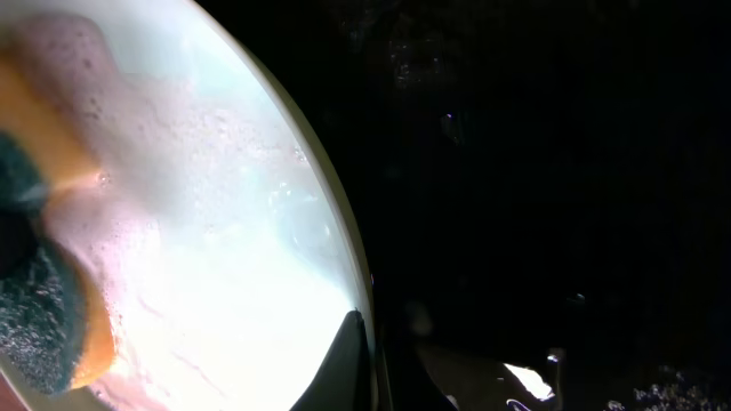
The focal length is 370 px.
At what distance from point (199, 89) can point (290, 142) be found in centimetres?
3.0

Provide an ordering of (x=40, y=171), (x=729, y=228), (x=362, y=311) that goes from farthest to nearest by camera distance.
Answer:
1. (x=40, y=171)
2. (x=362, y=311)
3. (x=729, y=228)

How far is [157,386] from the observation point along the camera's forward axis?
136mm

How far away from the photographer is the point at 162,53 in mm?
100

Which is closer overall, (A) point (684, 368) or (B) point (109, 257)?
(A) point (684, 368)

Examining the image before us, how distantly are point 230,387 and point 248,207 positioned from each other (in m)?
0.065

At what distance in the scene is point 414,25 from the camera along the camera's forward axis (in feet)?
0.263

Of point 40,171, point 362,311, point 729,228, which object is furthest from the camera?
point 40,171

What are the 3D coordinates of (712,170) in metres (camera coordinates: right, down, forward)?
(0.065, -0.006, 0.068)

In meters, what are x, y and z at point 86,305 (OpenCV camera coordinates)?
(-0.102, 0.037, 0.135)

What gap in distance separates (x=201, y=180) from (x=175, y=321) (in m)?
0.053

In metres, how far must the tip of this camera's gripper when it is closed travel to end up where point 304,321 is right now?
0.022

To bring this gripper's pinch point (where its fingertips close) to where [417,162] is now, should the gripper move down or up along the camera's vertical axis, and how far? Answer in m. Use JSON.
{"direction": "up", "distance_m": 0.045}

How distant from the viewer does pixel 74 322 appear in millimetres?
136

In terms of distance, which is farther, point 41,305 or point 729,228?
point 41,305

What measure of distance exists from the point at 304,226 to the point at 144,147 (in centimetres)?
5.6

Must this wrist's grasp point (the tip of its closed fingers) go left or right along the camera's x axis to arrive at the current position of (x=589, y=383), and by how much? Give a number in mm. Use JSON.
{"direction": "right", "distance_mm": 54}

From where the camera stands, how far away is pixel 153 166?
11.2 cm

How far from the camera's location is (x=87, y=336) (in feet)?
0.450

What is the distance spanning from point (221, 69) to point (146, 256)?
6.9cm

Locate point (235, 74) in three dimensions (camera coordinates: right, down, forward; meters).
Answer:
(-0.033, -0.034, 0.096)

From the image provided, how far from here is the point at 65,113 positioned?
11.7 centimetres

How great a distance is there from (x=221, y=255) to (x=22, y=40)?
0.091 m

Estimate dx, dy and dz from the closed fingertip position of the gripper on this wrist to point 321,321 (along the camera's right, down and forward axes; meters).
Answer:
(-0.011, -0.001, 0.012)

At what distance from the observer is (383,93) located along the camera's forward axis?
8.6 centimetres

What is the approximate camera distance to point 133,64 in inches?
4.11
